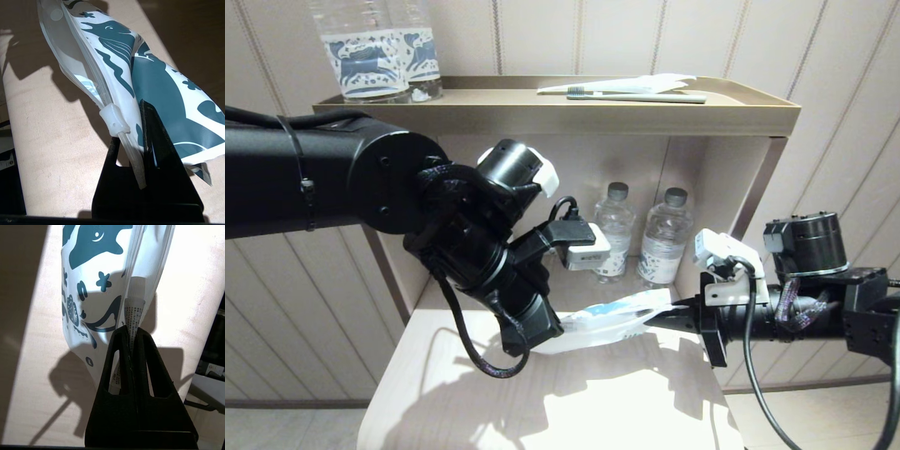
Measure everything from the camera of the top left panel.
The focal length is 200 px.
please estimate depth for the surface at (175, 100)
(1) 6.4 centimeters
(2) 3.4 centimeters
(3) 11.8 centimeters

(3) 11.8 centimeters

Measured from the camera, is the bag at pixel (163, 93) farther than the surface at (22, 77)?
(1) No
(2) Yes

(1) No

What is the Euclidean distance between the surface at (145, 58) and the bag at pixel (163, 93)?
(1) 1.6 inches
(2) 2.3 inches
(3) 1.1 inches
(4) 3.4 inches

(3) 1.1 inches

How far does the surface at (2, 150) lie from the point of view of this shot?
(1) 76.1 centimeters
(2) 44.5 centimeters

(1) 76.1 centimeters

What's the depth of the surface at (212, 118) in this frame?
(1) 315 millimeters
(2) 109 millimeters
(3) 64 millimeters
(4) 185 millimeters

(2) 109 millimeters

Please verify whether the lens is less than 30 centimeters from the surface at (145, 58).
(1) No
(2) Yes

(2) Yes

